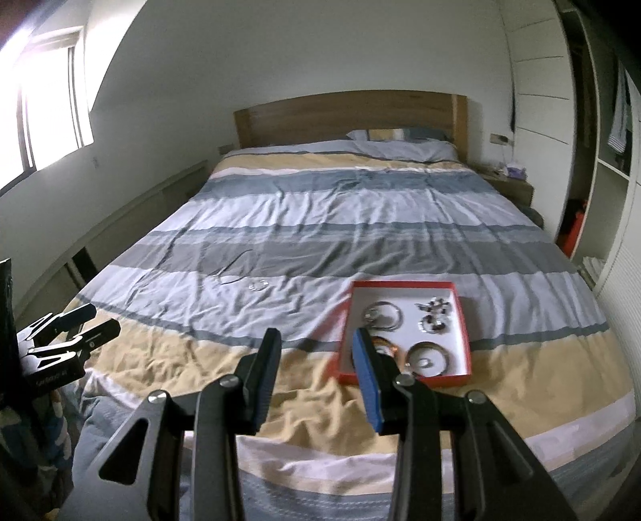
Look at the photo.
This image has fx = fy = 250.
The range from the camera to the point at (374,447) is 25.4 cm.
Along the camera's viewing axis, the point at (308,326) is 44.1 cm out.
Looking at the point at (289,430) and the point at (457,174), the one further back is the point at (457,174).
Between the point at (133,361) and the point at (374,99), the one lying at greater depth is the point at (374,99).
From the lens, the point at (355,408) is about 29.6 cm away.
